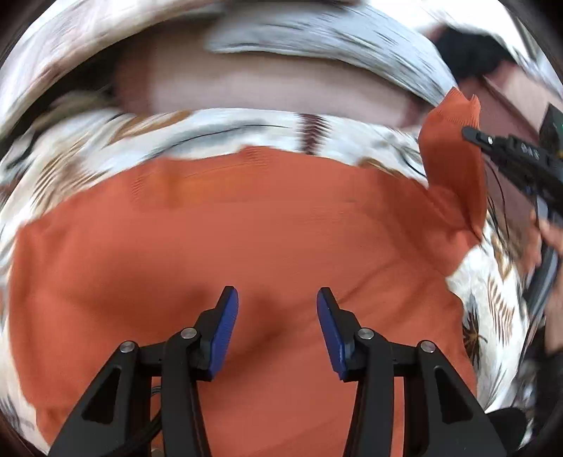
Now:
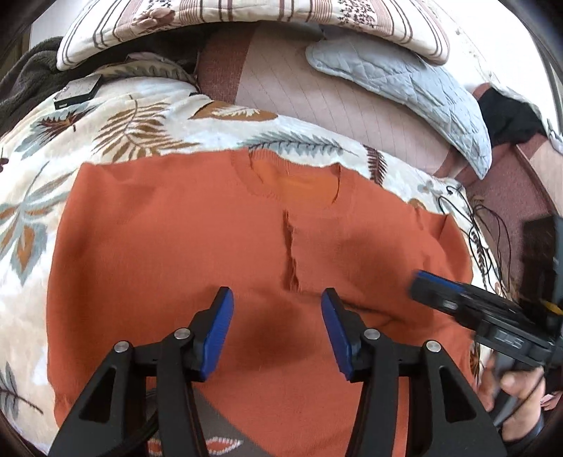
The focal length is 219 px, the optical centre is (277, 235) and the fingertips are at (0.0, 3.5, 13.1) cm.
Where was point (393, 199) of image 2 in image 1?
[332, 166]
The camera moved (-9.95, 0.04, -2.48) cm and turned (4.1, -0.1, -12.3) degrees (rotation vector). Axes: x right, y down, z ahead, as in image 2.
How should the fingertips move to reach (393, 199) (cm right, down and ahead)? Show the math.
Match in image 1: (332, 166)
Lens distortion: too large to triangulate
Estimated depth ≈ 30.2 cm
Right of the camera ≈ 18.0 cm
Down from the camera ≈ -5.6 cm
From the fingertips = (right, down, depth) − fingertips = (18.0, -5.6, 30.2) − (0.0, 3.5, 13.1) = (18.0, -9.1, 17.1) cm
Would closing now pinch that exact spot? no
